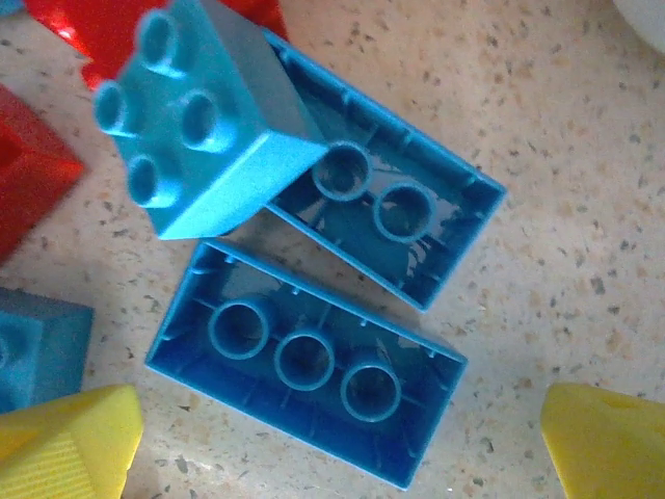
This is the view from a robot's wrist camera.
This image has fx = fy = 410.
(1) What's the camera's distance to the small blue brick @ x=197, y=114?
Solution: 6.6 cm.
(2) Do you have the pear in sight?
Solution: No.
